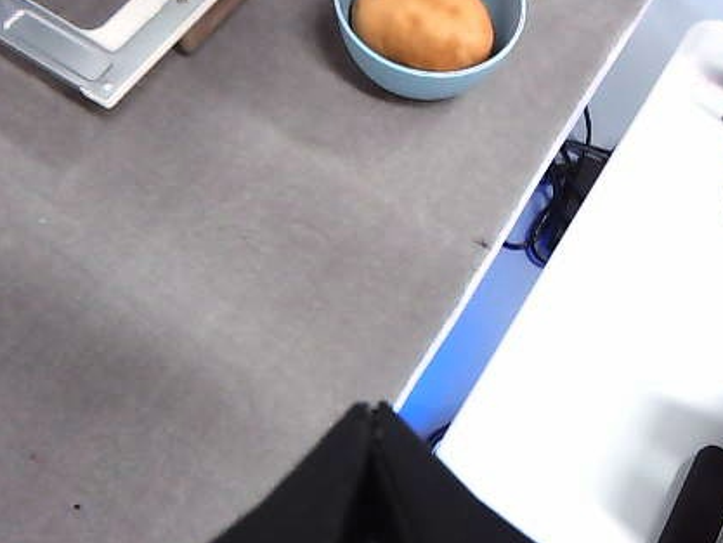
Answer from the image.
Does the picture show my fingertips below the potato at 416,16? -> Yep.
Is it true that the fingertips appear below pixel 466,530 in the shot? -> Nope.
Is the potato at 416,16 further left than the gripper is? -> Nope
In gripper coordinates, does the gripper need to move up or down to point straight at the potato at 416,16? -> Move the gripper up.
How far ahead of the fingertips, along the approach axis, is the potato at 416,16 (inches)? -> 15.8 inches along the approach axis.
